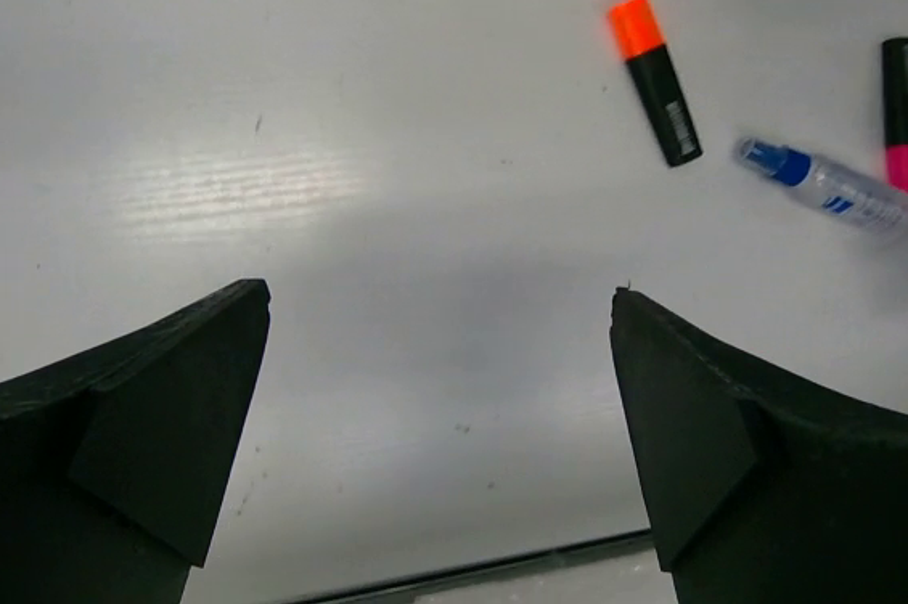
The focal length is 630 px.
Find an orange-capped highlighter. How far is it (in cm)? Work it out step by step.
Pixel: (638, 32)
Endpoints: (627, 3), (687, 163)
Size in the image = √((687 − 627)² + (163 − 3)²) = 171 px
Real size ≈ 10.3 cm
Depth = focal length × real size / size in the image = 630 × 10.3 / 171 = 37.9 cm
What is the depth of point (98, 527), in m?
0.082
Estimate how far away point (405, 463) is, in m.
0.370
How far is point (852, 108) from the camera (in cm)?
42.1
